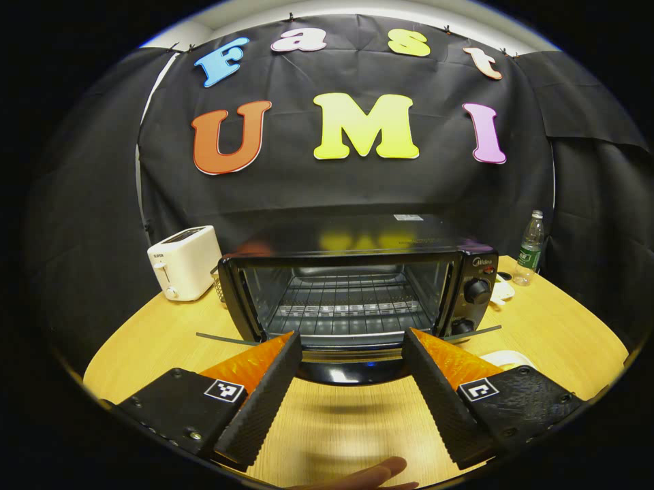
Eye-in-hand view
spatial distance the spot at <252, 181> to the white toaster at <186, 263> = 14 inches
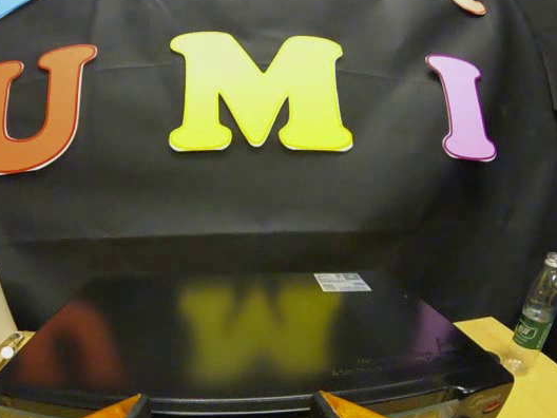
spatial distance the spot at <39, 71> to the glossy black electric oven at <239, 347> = 26 inches
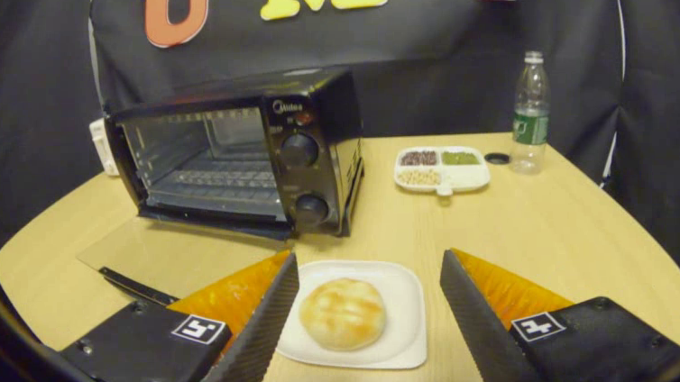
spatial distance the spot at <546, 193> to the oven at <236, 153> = 21 inches
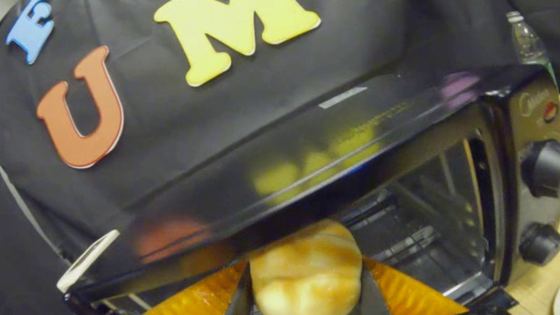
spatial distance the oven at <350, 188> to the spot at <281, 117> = 20 inches
